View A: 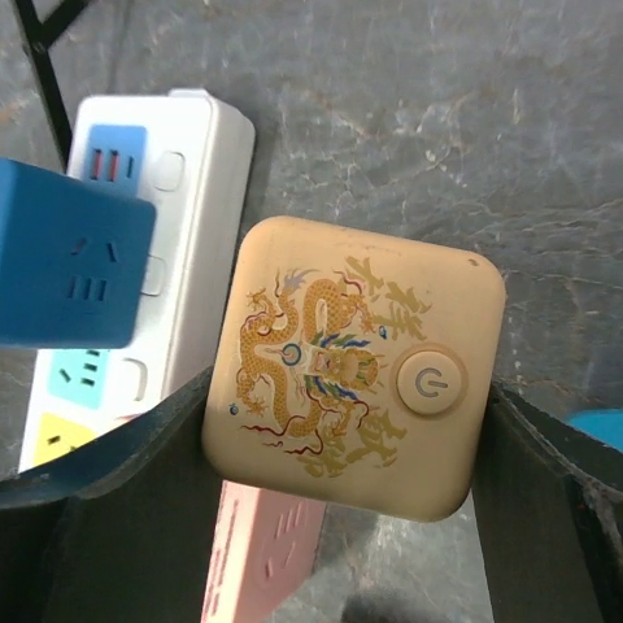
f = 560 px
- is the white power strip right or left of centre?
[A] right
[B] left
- B
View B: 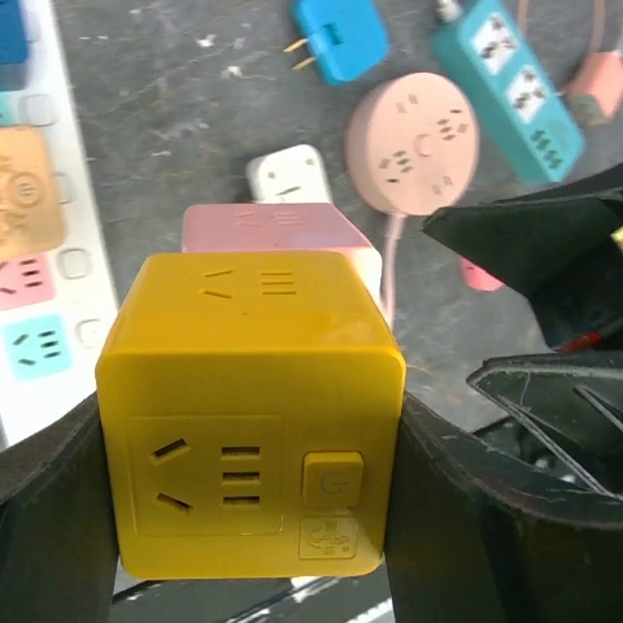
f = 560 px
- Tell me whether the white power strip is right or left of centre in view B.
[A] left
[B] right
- A
